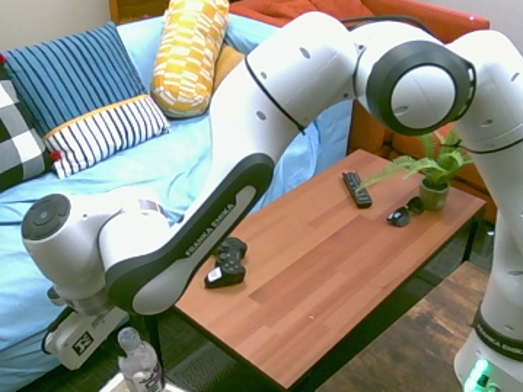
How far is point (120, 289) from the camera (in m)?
0.681
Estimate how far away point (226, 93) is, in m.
0.677
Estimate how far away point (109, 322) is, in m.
0.870
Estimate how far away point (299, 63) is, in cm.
64.2
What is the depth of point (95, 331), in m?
0.849
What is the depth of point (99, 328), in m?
0.855
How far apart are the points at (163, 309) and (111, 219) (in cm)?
13.2
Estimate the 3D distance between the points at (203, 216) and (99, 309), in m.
0.247
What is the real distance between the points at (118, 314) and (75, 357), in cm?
8.8
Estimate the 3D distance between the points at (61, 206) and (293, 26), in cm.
34.8
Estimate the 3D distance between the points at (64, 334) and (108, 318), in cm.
7.7
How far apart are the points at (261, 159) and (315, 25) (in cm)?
16.0
